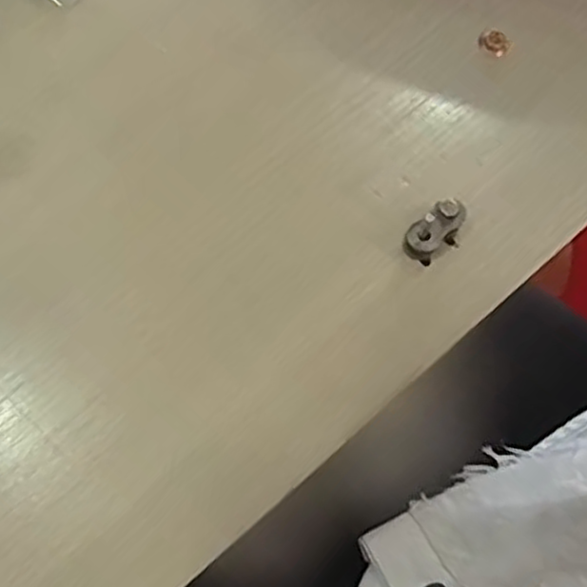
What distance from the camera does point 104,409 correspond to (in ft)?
0.83

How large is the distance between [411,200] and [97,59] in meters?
0.13

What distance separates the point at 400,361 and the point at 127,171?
12.1 centimetres

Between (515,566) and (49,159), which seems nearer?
(49,159)

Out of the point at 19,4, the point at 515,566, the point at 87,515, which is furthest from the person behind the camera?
the point at 515,566

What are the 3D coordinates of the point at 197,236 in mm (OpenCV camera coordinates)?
(-36, -21, 265)

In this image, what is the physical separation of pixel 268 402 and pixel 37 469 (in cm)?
8.1

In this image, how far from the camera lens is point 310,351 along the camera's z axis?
25.7cm

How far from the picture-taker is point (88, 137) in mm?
271

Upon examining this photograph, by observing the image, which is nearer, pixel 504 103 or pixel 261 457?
pixel 261 457

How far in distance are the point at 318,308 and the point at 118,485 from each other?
9.1cm

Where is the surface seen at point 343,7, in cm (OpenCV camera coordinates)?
(2.1, -11.8, 29.2)

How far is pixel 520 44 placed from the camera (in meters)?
0.29

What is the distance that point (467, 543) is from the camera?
34.8cm

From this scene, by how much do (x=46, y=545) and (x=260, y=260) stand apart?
0.12 m

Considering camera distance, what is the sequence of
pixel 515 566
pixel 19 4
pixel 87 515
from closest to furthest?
pixel 87 515
pixel 19 4
pixel 515 566

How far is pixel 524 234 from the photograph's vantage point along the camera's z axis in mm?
269

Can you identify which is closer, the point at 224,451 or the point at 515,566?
the point at 224,451

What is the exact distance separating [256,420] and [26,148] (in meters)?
0.13

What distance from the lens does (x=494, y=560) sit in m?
0.34

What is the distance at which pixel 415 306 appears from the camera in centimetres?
26.1

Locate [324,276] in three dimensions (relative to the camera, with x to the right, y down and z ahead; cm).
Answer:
(1.1, -0.7, 26.3)

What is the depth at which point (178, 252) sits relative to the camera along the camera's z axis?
26.3 centimetres
